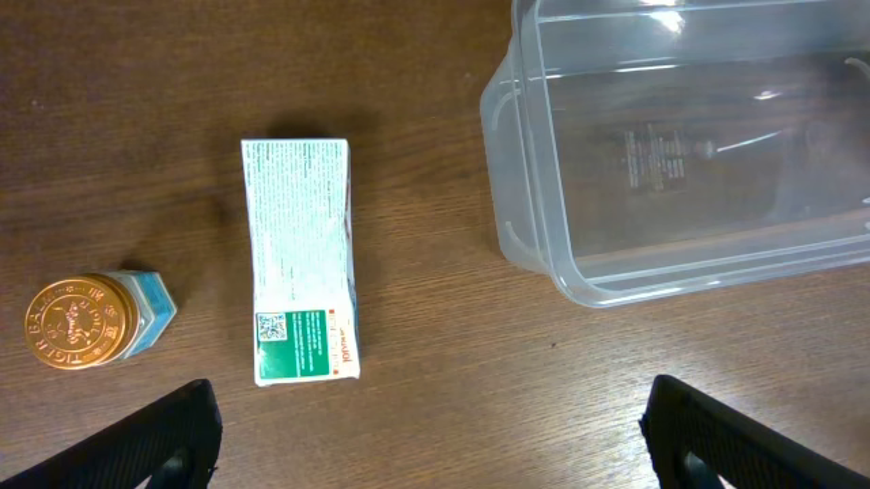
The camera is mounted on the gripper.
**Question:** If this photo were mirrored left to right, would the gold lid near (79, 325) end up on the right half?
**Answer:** yes

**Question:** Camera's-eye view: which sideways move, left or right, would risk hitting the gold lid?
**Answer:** left

